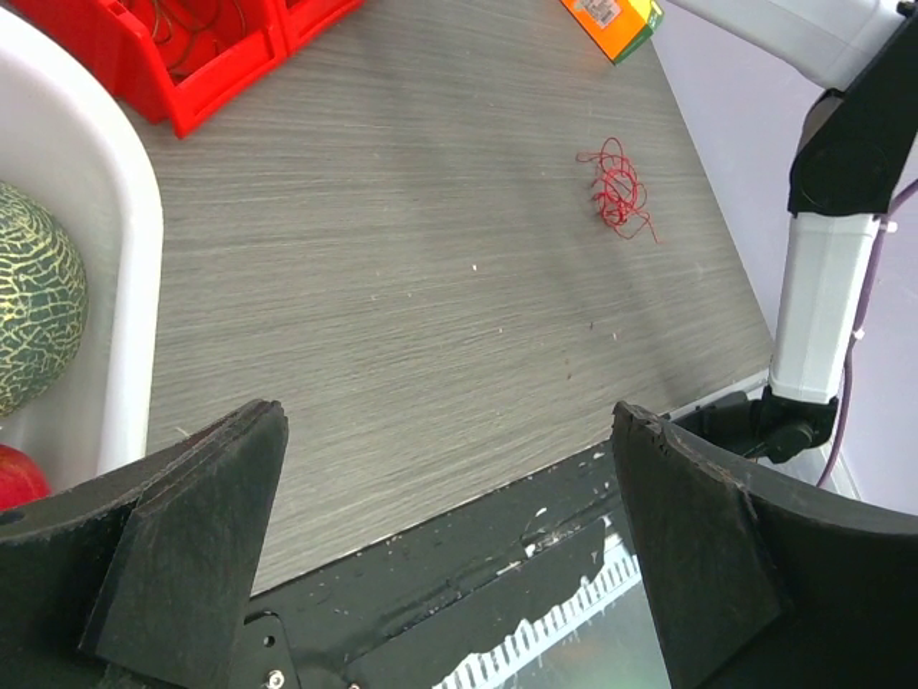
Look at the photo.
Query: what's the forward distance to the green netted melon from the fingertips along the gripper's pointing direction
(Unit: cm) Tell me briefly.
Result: 9.0 cm in the pointing direction.
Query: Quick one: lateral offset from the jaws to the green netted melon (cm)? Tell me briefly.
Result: Around 16.8 cm to the left.
